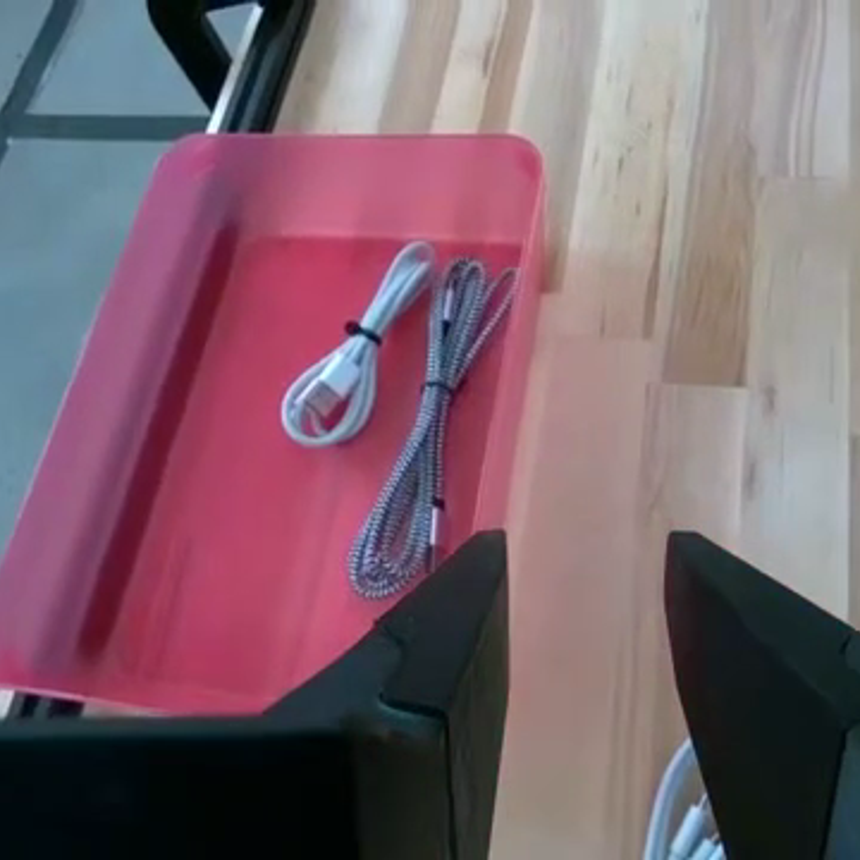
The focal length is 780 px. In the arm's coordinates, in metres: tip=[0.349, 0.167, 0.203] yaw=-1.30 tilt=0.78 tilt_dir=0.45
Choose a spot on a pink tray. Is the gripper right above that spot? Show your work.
Pink tray: pixel (173, 607)
Going straight down, the gripper lands at: (659, 704)
Error right in the picture ≈ -0.210 m
Error up in the picture ≈ 0.042 m
Picture right, in the arm's axes = (cos(yaw), sin(yaw)) = (cos(-1.30), sin(-1.30)) = (0.267, -0.964)
Picture up, in the arm's axes = (-sin(yaw), cos(yaw)) = (0.964, 0.267)
Move = error right · picture right + error up · picture up = -0.210 · (0.267, -0.964) + 0.042 · (0.964, 0.267) = (-0.016, 0.214) m
New position = tip + move = (0.349, 0.167) + (-0.016, 0.214) = (0.333, 0.381) m
Distance to move = √((-0.016)² + 0.214²) = 0.215 m
Lined up (within 0.02 m)? 0.215 ≥ 0.02, so no
